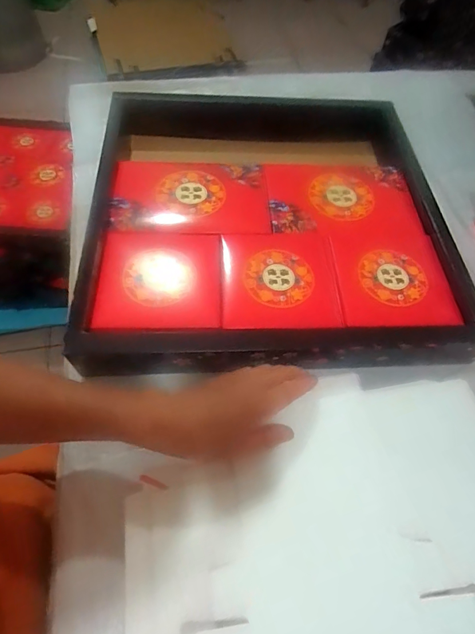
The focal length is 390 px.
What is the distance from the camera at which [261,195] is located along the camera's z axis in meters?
0.506

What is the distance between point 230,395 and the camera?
12.43 inches

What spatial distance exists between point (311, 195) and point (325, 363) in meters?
0.230

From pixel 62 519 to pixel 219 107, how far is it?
0.587 meters

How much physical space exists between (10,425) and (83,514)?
0.118 meters

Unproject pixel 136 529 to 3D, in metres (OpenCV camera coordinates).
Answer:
(-0.081, 0.171, 0.312)

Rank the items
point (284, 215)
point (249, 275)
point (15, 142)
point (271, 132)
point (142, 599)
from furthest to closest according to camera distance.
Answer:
1. point (15, 142)
2. point (271, 132)
3. point (284, 215)
4. point (249, 275)
5. point (142, 599)

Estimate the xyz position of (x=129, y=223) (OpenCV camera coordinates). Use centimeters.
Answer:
(-13.0, -11.3, 47.2)

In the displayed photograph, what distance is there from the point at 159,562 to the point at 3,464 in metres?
0.239

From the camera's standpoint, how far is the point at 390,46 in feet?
3.708

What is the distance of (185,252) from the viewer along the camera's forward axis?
48.0cm

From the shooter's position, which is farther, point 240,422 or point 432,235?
point 432,235

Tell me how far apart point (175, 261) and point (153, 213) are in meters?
0.065

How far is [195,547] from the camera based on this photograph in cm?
30.7

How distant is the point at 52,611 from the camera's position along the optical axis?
1.030ft

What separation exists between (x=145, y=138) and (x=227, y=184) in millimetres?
200

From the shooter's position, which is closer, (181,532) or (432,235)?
(181,532)

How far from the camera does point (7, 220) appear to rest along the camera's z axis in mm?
977

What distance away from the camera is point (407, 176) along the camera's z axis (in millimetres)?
544

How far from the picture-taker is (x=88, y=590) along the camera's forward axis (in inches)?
12.57

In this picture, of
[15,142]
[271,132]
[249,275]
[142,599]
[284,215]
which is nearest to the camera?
[142,599]

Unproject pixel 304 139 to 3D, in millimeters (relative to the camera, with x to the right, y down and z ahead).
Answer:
(112, -294, 648)

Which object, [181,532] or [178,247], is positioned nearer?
[181,532]
